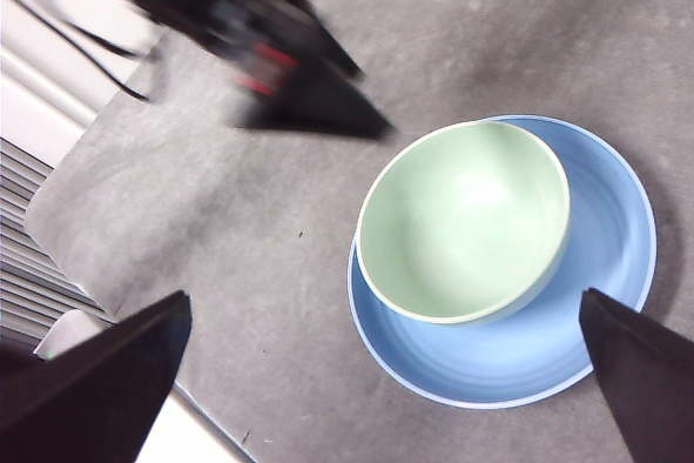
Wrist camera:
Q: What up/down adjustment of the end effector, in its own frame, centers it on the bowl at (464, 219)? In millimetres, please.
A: 89mm down.
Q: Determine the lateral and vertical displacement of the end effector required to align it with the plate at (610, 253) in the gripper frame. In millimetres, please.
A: 134mm right and 84mm down.
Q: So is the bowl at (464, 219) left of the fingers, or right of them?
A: Right.
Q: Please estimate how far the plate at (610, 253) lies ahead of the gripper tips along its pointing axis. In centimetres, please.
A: 17.6cm.
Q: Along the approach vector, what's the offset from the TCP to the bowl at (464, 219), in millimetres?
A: 234mm.
